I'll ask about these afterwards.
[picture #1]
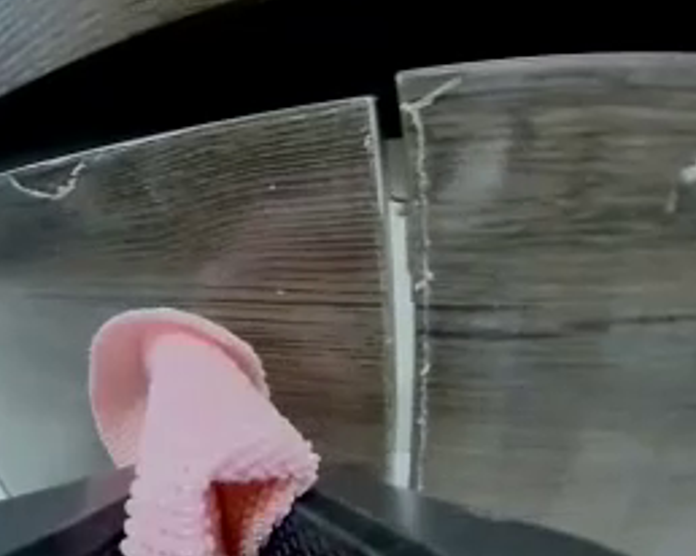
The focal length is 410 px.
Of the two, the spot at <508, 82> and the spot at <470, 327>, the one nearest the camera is the spot at <508, 82>.
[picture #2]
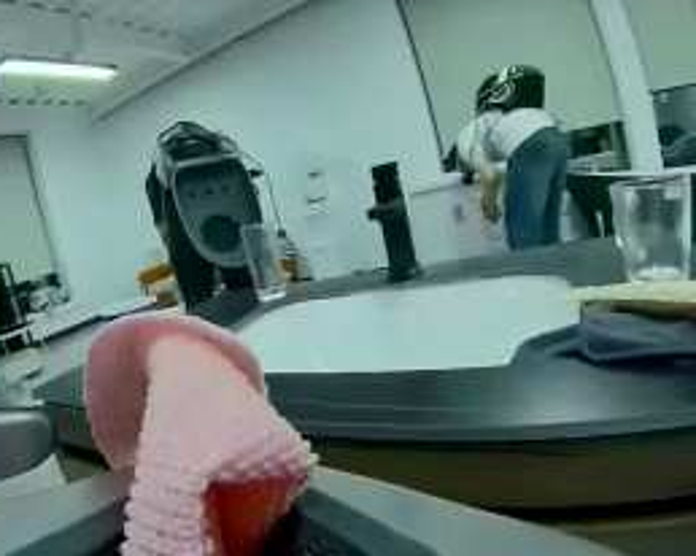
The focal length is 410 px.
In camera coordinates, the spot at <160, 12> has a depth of 2.956 meters.
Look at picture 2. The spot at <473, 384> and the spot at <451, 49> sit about 3.726 meters from each other.
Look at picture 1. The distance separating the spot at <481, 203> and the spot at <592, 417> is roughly 0.076 meters.
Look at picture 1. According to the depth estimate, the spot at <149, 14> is 0.091 meters from the camera.
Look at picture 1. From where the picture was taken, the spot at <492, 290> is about 0.113 meters away.
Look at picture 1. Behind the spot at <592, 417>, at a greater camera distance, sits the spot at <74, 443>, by 0.077 meters.
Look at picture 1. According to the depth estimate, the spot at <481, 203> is 0.104 meters from the camera.
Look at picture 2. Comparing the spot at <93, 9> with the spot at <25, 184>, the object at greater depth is the spot at <25, 184>.
